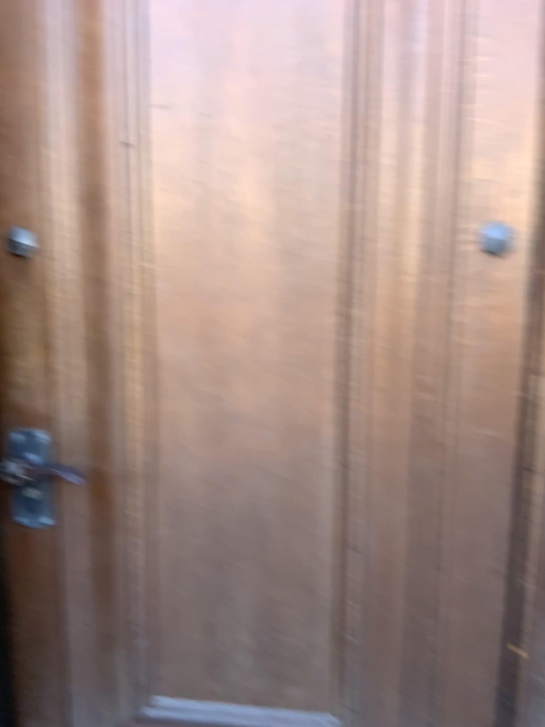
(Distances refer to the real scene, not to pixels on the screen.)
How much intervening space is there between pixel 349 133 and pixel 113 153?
1.50 ft

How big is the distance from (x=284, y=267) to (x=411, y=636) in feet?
2.63

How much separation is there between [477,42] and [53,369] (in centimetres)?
103

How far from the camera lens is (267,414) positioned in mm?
1246

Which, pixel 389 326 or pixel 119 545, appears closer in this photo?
pixel 389 326

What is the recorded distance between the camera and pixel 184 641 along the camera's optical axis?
1.33 metres

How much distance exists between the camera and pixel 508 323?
1.15 meters

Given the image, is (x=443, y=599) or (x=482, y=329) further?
(x=443, y=599)

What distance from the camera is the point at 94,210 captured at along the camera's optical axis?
1242mm

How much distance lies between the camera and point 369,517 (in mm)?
1229

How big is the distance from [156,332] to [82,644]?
2.38 ft

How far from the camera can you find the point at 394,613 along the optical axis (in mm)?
1262

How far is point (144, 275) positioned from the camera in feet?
4.01

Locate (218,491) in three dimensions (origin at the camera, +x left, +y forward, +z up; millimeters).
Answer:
(115, 1282, -272)

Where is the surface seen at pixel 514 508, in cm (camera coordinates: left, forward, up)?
(-47, 120, -29)

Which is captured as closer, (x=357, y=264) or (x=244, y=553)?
(x=357, y=264)

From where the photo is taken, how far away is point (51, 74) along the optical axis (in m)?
1.21

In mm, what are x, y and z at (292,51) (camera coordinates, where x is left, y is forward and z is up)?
(-35, 1142, 579)

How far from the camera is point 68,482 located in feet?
4.24

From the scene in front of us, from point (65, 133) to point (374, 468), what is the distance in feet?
2.99

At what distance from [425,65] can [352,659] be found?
117cm
